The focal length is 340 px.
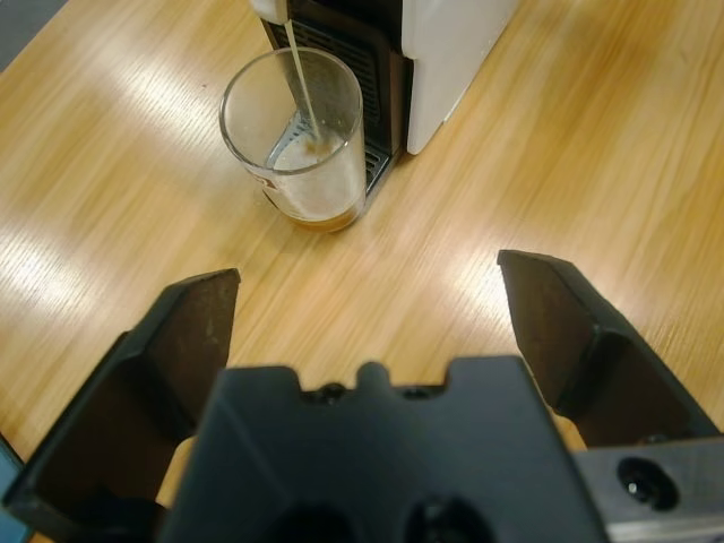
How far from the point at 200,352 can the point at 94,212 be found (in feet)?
0.910

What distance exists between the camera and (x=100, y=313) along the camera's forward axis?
263mm

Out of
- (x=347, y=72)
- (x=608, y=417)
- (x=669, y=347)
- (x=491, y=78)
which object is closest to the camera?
(x=608, y=417)

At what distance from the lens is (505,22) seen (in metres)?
0.282

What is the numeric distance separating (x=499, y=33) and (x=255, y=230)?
0.266 metres

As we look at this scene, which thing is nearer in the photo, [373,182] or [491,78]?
[373,182]

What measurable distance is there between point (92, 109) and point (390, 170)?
0.283 meters

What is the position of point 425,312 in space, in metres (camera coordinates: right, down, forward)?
(0.042, 0.014, 0.251)

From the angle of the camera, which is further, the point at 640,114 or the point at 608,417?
the point at 640,114

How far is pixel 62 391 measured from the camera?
0.826 ft

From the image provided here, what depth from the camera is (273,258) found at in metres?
0.265

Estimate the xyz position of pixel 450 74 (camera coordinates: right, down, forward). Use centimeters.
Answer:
(5.5, -14.9, 22.7)

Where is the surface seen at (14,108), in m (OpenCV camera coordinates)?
(-0.345, -0.180, 0.307)

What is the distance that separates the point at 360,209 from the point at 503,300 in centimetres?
12.7

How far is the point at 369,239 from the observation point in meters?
0.265

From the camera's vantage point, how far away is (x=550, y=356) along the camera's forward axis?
90 mm

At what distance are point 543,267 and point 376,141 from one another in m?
0.189

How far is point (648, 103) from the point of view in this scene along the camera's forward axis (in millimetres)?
276

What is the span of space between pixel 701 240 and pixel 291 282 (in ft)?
1.037

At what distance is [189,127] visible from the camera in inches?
11.51

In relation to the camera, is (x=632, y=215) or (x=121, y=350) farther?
(x=632, y=215)

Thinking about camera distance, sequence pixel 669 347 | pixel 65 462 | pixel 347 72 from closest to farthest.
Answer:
pixel 65 462
pixel 347 72
pixel 669 347

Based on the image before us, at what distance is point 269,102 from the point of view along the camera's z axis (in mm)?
199
